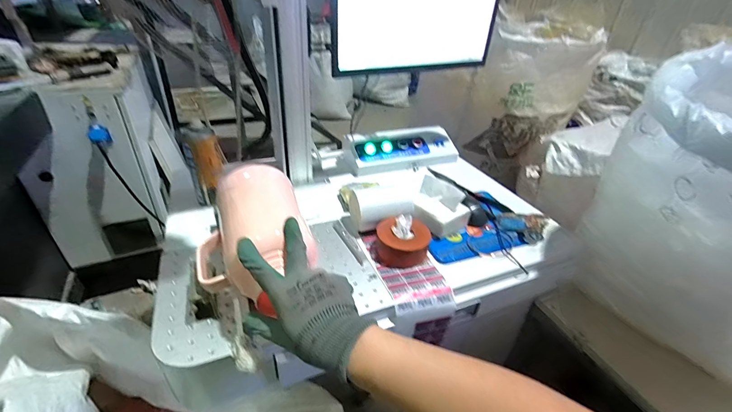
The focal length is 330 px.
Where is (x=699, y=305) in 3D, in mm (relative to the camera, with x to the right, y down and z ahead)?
(525, 157, 527)

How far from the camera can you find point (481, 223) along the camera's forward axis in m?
0.719

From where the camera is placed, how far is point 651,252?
21.77 inches

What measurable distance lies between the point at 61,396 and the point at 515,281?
2.806 feet

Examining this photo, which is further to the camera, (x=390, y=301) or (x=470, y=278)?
(x=470, y=278)

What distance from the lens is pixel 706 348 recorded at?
561mm

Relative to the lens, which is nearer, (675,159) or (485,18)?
(675,159)

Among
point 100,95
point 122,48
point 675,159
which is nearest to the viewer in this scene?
point 675,159

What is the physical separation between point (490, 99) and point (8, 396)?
143.8 centimetres

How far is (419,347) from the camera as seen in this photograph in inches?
12.91

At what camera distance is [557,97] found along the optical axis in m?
1.304

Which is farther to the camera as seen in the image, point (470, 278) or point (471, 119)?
point (471, 119)

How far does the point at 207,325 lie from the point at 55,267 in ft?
3.202

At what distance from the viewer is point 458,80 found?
120.1 cm

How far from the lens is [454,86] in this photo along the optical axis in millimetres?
1223

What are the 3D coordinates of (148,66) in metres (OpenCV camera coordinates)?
(-1.038, -0.669, 1.601)

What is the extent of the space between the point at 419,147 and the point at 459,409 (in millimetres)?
747

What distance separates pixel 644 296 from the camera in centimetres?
60.0

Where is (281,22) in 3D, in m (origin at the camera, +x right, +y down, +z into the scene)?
(-0.160, -0.346, 0.631)

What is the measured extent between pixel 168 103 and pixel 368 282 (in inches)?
82.85

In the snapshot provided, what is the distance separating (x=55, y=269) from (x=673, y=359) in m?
1.621

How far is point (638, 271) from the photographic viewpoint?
1.927 ft

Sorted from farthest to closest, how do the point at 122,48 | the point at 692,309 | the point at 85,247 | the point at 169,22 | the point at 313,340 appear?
the point at 169,22 → the point at 122,48 → the point at 85,247 → the point at 692,309 → the point at 313,340
